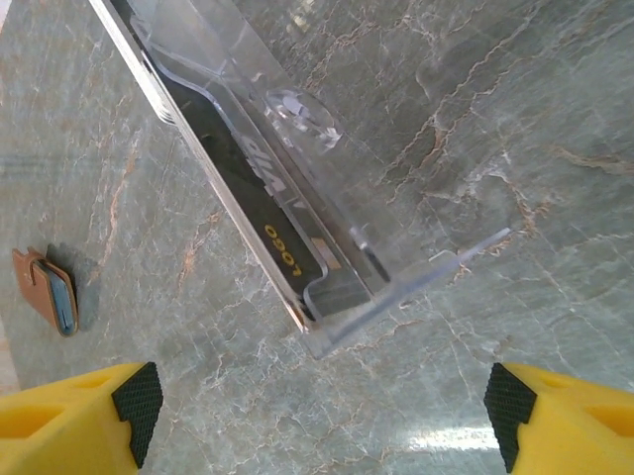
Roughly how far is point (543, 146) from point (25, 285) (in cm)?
52.5

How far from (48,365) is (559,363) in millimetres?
590

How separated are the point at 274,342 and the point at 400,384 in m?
0.083

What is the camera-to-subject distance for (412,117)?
0.542ft

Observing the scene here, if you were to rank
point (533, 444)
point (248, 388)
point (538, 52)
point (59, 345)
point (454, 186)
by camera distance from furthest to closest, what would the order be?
1. point (59, 345)
2. point (248, 388)
3. point (454, 186)
4. point (538, 52)
5. point (533, 444)

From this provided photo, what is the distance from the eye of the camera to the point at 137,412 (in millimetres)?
84

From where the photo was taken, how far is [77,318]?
16.55 inches

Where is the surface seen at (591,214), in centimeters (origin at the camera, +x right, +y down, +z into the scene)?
(9.3, -0.7, 13.2)

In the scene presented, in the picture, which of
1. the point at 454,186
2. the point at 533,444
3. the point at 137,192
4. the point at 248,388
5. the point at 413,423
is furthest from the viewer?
the point at 137,192

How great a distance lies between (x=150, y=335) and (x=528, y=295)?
0.296 meters

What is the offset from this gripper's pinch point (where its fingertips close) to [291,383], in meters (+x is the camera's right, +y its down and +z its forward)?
(-0.018, 0.055, 0.139)

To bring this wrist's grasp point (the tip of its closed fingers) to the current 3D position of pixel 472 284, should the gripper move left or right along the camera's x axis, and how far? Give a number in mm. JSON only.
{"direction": "right", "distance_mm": 62}

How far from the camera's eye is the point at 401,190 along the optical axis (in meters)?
0.173

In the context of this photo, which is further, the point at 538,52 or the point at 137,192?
the point at 137,192

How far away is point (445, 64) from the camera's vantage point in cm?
15.4

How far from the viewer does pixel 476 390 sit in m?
0.165

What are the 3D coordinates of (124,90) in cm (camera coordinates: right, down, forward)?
(-15.4, -11.2, 30.0)

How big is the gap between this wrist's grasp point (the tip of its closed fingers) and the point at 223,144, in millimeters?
67

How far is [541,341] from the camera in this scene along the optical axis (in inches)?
5.78

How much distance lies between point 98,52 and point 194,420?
309 millimetres

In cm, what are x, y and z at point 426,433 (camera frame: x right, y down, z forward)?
(5.0, 9.5, 18.2)

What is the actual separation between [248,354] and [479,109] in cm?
19.8

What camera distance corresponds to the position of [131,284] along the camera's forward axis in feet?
1.100

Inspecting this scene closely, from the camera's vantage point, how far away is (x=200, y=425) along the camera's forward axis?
30.0cm

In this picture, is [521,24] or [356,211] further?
[356,211]

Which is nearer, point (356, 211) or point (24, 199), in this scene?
point (356, 211)

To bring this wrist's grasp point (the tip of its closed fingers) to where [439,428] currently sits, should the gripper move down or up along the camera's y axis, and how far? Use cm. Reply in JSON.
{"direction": "down", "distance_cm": 5.5}
